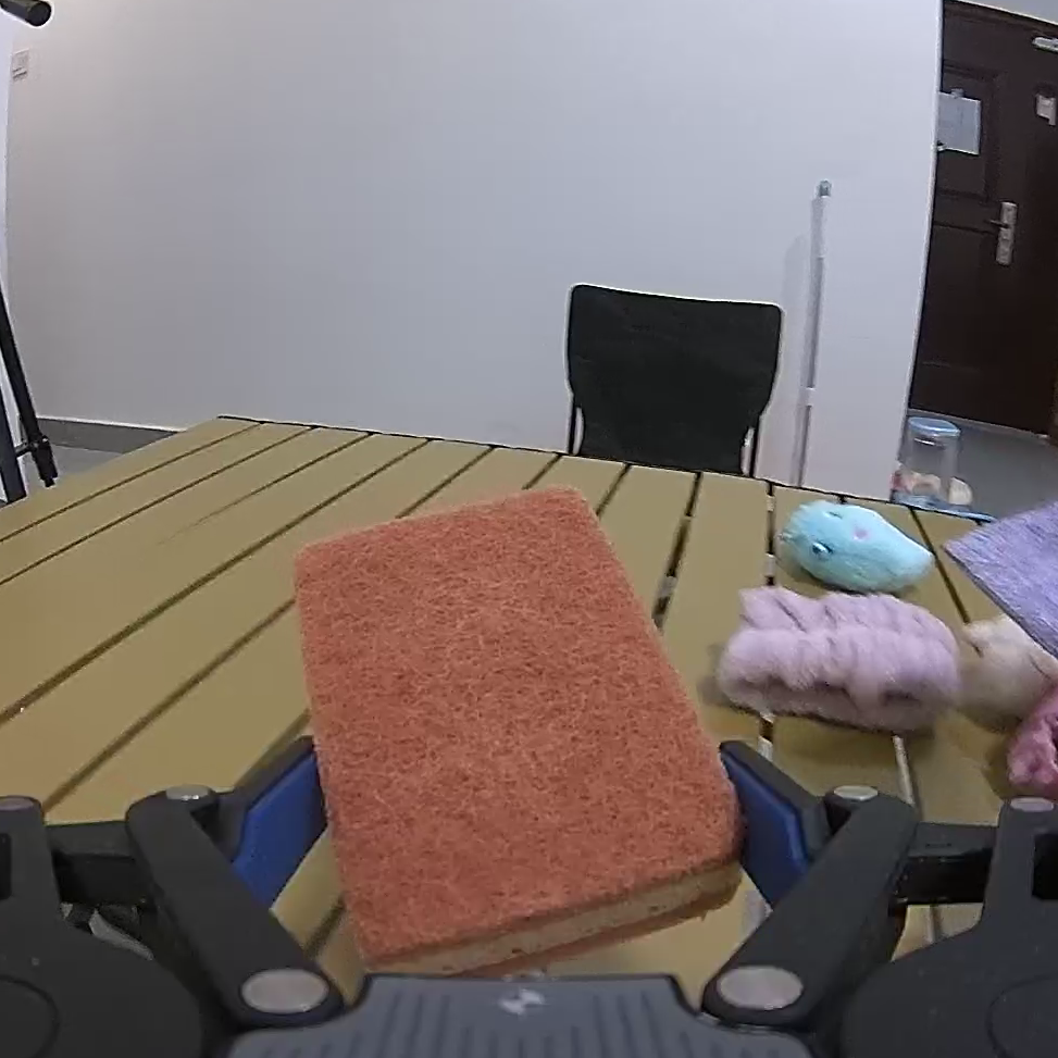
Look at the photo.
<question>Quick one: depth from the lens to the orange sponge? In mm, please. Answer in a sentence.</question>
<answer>The orange sponge lies at roughly 130 mm from the camera.</answer>
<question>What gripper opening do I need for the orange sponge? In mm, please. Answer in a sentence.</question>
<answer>Width-wise, the orange sponge comes in at 66 mm.</answer>
